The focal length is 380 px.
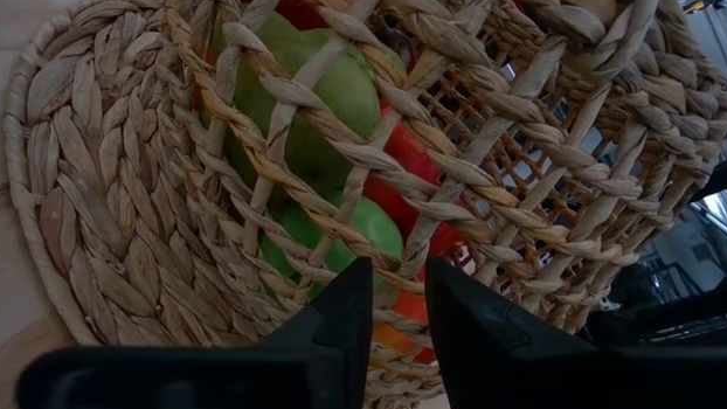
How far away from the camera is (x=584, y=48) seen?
0.101 meters

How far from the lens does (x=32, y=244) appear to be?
0.163 m

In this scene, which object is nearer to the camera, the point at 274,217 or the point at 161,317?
the point at 274,217

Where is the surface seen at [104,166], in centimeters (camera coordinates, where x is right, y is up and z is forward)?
(-13.6, 2.0, 20.0)

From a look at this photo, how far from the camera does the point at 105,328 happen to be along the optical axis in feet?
0.548

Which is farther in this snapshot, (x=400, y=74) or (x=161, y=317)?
(x=161, y=317)

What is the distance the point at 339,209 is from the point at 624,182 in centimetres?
9.2

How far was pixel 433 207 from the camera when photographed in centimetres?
11.3

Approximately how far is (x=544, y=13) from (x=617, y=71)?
27 mm

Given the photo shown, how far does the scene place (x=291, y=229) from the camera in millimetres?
144

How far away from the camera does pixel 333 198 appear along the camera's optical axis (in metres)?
0.140

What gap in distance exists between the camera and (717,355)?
35mm

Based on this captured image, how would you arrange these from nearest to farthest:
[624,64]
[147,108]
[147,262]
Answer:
[624,64], [147,262], [147,108]

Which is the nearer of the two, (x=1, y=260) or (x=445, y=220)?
(x=445, y=220)

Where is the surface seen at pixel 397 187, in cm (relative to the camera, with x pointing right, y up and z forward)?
(1.0, 0.5, 11.4)

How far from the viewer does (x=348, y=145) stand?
0.367 ft

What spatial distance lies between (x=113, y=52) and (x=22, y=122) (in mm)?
80

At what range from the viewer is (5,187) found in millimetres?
166

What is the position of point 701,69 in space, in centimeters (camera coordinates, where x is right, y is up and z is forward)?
(10.6, 4.2, 11.7)

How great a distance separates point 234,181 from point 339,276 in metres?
0.075

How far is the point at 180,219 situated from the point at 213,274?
37 mm

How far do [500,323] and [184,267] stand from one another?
0.187 metres

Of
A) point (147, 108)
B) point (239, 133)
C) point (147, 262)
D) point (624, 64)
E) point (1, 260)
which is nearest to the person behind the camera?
point (624, 64)
